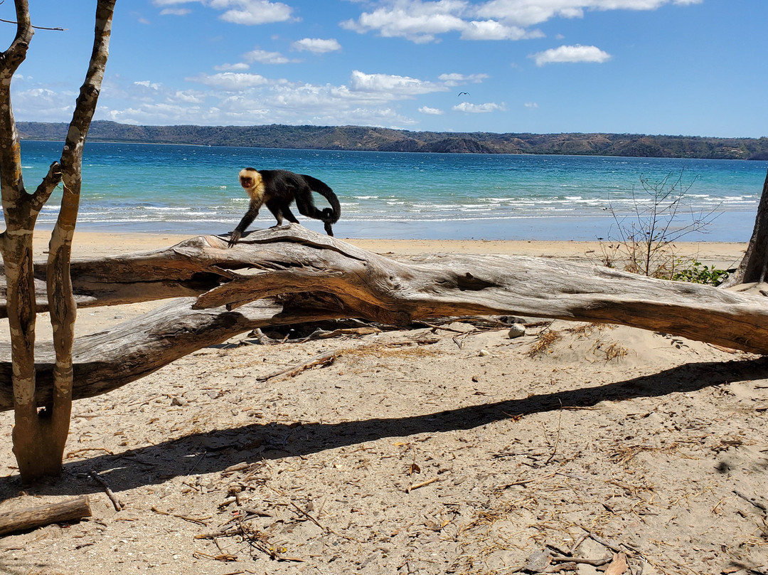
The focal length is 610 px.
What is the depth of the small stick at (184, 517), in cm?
325.8
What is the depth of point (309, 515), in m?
3.240
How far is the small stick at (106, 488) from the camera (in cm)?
346.1
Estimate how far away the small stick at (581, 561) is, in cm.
267.0
